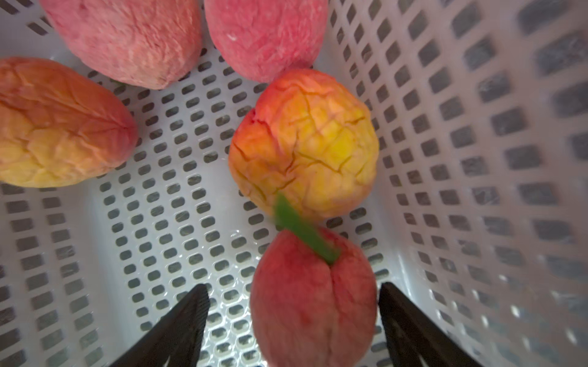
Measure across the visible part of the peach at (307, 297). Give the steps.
Physical span ~ 5.4 cm
Edge pixels: (250, 297), (376, 297)
Apparent span = 376 - 250 = 126 px
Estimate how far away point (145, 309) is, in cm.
14.3
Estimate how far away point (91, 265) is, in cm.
13.9
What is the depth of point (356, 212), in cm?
13.3
